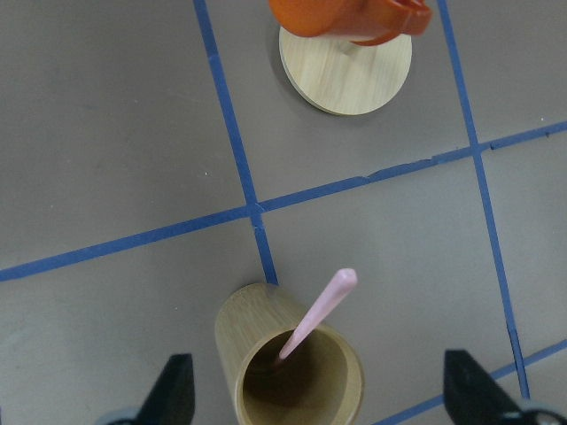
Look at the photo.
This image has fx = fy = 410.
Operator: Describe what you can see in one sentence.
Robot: A tan cup with a pink stick in it is between dark gripper fingers on a grey surface marked with blue lines, with an orange object above a round wooden base near the top.
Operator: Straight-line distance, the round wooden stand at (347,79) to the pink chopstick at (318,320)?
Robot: 0.243m
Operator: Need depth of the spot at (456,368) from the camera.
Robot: 0.135m
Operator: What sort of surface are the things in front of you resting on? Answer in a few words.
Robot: A grey surface with blue grid lines
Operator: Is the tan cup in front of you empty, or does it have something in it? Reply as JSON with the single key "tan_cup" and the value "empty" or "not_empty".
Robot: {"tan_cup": "not_empty"}
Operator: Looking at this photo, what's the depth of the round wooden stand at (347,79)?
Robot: 0.372m
